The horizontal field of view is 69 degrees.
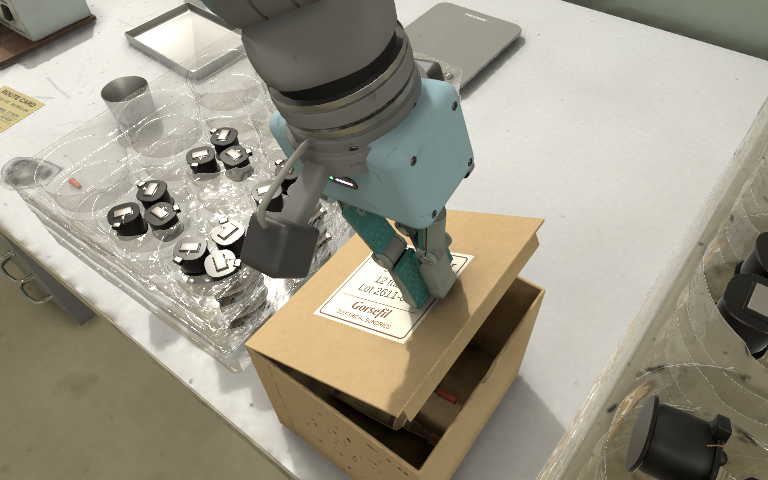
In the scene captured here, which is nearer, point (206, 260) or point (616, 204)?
point (206, 260)

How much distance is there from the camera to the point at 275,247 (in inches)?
9.03

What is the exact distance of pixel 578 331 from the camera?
582 millimetres

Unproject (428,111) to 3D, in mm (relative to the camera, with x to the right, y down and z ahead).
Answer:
(19, -54, 234)

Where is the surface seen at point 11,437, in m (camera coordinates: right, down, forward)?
(-0.893, 0.474, 1.330)

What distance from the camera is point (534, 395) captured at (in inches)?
21.19

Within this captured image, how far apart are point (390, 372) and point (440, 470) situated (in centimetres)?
13.1

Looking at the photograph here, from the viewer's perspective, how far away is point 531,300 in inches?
18.11

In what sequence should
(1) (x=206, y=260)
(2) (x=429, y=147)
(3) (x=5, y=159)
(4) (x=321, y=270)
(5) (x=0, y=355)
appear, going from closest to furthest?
(2) (x=429, y=147)
(4) (x=321, y=270)
(1) (x=206, y=260)
(3) (x=5, y=159)
(5) (x=0, y=355)

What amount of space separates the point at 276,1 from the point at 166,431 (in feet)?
4.432

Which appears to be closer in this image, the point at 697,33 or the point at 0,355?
the point at 697,33

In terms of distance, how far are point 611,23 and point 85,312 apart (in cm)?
144.8

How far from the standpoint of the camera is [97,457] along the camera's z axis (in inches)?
50.90

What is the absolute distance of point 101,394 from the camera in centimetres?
139.4

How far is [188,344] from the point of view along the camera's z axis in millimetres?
587

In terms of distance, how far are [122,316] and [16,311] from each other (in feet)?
3.987

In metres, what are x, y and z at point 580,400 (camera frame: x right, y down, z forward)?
(0.189, 0.154, 0.533)

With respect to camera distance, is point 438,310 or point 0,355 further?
point 0,355

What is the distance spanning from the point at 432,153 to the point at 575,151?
0.580 m

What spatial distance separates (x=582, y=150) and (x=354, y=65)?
2.055 ft

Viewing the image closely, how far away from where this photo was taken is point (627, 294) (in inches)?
23.97

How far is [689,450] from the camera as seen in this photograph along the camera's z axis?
0.212 m

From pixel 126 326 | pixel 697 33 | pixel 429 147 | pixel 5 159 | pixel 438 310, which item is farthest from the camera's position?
pixel 697 33
